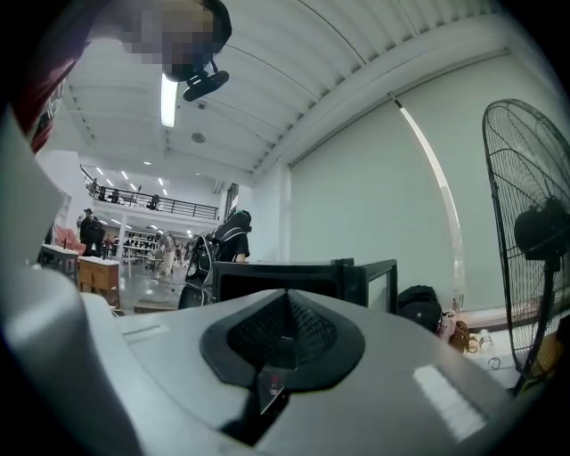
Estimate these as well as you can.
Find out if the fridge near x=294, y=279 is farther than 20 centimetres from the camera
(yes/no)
yes

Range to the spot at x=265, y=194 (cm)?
That's 236.6 centimetres.

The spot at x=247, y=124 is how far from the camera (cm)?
It's 168.3 centimetres away.

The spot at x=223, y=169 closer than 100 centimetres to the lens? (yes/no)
no

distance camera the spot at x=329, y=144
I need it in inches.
61.5 inches.

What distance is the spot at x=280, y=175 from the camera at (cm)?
208.3 centimetres from the camera.

